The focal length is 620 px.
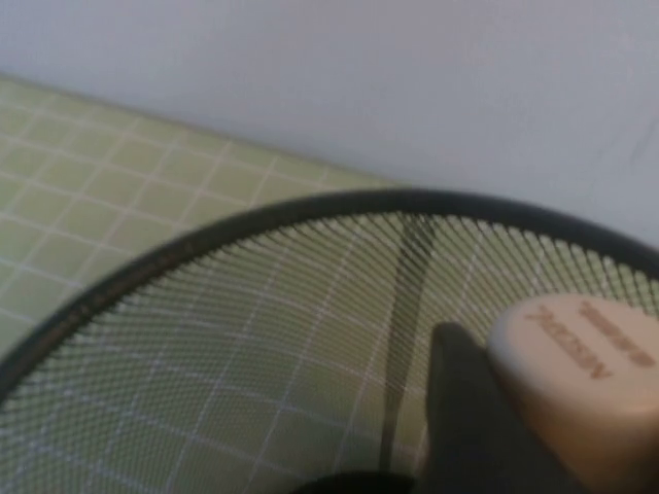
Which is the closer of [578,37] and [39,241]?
[578,37]

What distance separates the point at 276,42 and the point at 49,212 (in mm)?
269

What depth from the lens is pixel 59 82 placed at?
65.1cm

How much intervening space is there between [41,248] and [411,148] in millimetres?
344

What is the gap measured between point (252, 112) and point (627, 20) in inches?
12.51

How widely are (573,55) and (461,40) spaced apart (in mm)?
76

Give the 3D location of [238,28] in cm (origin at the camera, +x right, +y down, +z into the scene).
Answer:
(-7.2, -18.9, 51.1)

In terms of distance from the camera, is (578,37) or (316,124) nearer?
(578,37)

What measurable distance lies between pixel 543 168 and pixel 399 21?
0.17 meters

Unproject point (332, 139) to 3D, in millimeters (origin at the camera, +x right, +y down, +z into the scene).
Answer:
(4, -111, 572)

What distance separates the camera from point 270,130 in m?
0.59

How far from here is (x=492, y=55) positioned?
44.9cm

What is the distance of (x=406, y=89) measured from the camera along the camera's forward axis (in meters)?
0.50

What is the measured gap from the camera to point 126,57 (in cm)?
58.5

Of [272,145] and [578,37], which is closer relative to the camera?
[578,37]

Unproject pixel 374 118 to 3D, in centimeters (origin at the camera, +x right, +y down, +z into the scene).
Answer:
(4.0, -12.1, 53.4)

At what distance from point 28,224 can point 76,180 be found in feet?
0.20

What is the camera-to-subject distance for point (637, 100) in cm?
43.7

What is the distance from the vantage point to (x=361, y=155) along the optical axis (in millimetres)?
575

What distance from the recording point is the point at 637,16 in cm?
39.3

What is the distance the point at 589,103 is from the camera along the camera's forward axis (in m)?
0.45
